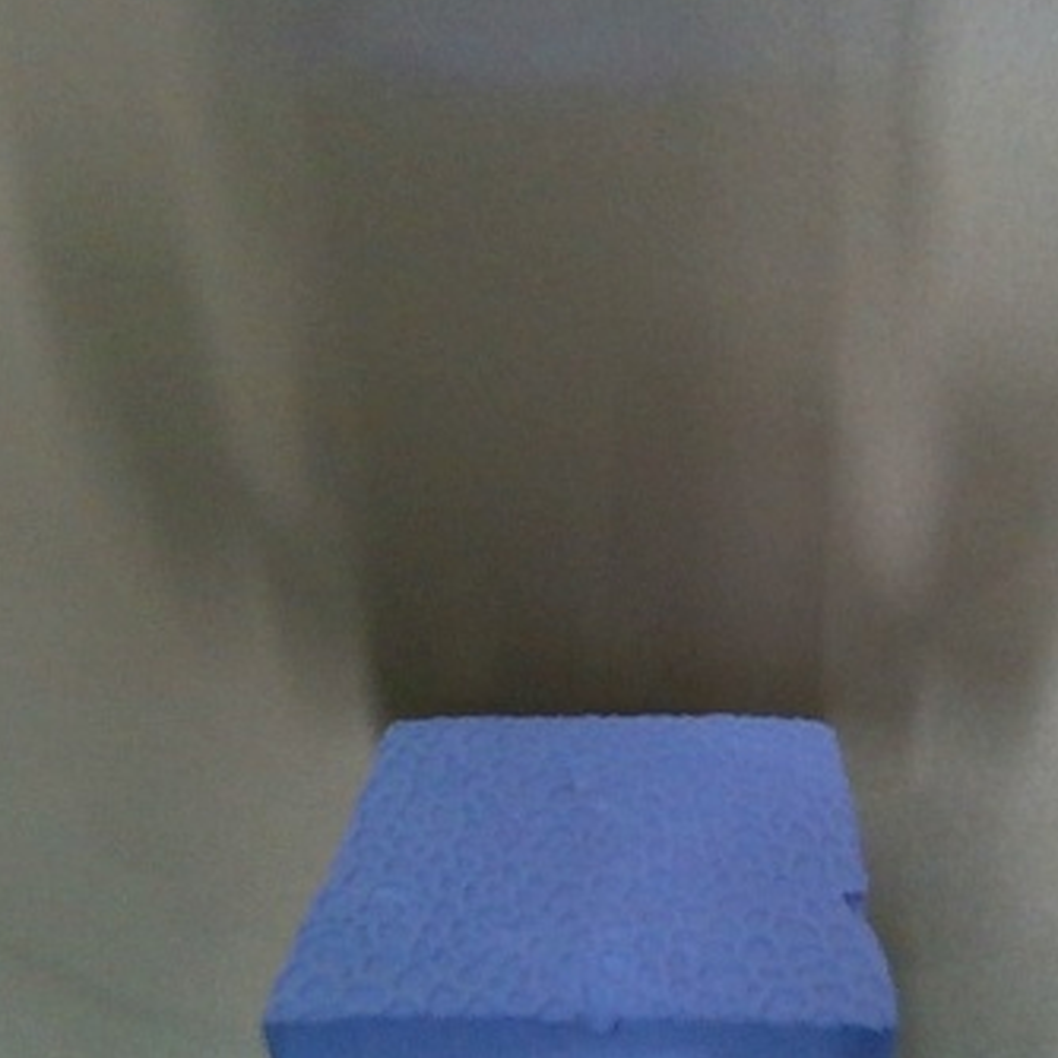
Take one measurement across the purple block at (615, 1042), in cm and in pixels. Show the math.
Real size ≈ 5.8 cm
Endpoints: (270, 1042), (891, 1042)
Size in pixels = 891 − 270 = 621 px
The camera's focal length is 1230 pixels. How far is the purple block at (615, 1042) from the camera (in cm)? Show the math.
Depth = focal length × real size / size in pixels = 1230 × 5.8 / 621 = 11.5 cm
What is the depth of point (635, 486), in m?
0.164
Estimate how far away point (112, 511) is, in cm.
18.7
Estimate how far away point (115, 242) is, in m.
0.168
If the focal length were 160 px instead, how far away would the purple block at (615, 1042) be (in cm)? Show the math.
Depth = focal length × real size / size in pixels = 160 × 5.8 / 621 = 1.5 cm
